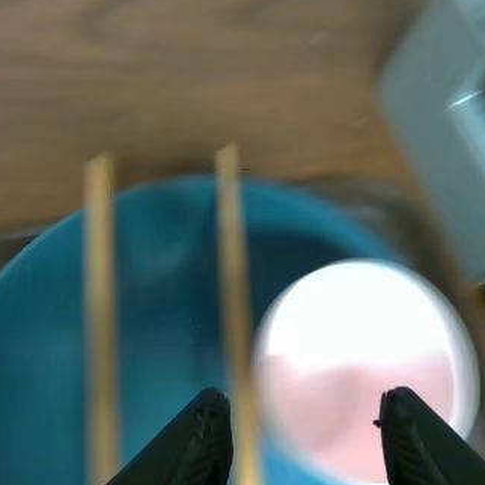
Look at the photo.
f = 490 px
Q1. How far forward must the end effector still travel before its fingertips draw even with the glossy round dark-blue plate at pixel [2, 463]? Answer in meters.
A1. 0.054 meters more.

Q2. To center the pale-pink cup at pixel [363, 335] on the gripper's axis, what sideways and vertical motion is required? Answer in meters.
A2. The in-plane displacement from the gripper axis to the pale-pink cup at pixel [363, 335] amounts to 0.023 meters to the right and 0.034 meters down.

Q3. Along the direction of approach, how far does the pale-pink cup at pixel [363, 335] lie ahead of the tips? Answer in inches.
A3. Close to 2.8 inches.

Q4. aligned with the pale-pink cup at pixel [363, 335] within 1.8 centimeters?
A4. No.

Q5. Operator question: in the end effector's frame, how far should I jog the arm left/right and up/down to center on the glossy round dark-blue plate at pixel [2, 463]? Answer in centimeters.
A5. Go 11.1 centimeters to the left and 8.2 centimeters down.

